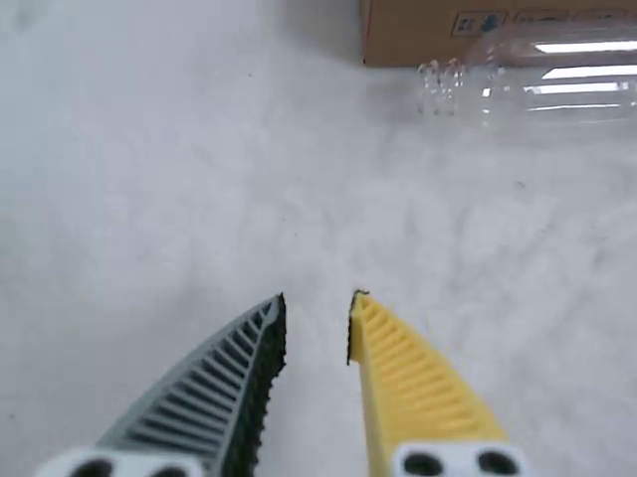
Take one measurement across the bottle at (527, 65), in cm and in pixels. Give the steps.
Physical span ≈ 3.9 cm
Edges: (527, 26), (529, 119)
Apparent span = √((529 − 527)² + (119 − 26)²) = 93 px
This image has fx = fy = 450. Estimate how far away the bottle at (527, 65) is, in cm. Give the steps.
Depth = focal length × physical span / apparent span = 450 × 3.9 / 93 = 18.9 cm
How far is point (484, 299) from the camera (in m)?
0.164
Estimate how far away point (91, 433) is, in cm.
14.7
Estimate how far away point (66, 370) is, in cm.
15.5
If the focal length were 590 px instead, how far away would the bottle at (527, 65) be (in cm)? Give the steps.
Depth = focal length × physical span / apparent span = 590 × 3.9 / 93 = 24.7 cm
